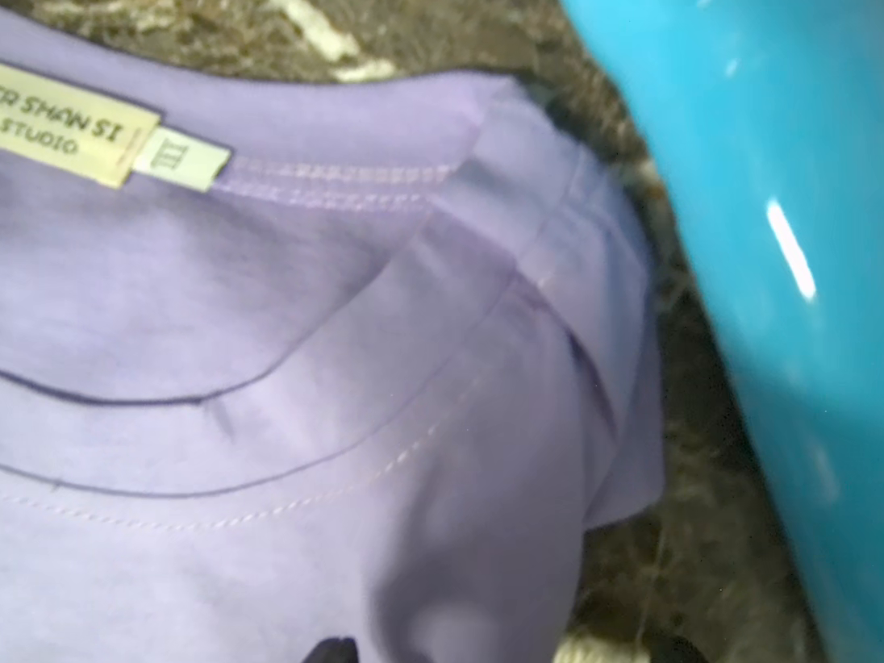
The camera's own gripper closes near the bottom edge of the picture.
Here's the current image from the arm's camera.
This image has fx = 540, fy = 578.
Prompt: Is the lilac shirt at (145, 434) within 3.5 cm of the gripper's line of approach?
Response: No

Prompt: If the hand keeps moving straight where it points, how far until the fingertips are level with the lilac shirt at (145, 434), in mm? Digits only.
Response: 24

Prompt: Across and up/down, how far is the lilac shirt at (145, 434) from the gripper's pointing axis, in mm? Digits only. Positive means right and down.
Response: [-68, -27]

